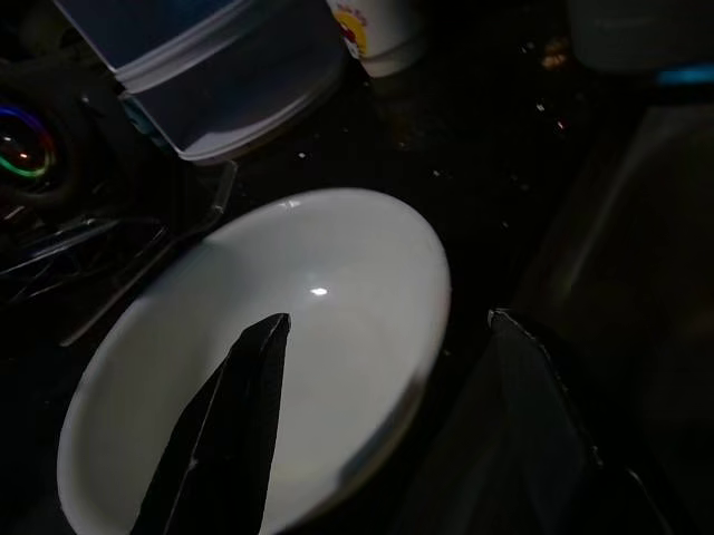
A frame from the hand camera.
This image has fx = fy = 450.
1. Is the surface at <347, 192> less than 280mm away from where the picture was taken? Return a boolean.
True
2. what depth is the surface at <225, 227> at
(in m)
0.228m.
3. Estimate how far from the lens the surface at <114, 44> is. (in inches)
16.9in.
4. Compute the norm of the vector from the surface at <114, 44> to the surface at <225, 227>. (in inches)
12.7in.
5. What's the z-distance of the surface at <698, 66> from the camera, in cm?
24.6cm.
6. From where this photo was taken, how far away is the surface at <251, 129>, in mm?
437mm.
